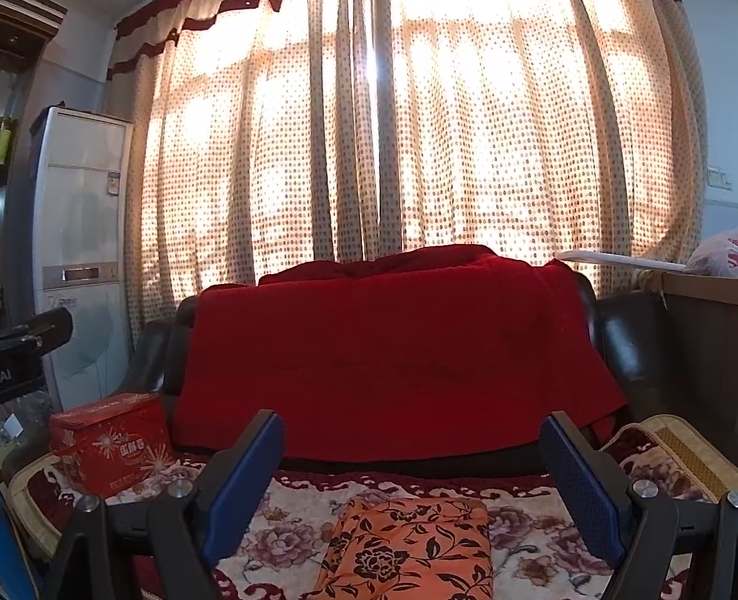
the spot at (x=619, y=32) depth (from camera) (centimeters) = 82
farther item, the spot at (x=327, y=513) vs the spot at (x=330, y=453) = spot at (x=330, y=453)
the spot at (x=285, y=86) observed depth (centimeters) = 112
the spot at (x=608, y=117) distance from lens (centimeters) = 88
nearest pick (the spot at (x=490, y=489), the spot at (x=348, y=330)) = spot at (x=490, y=489)
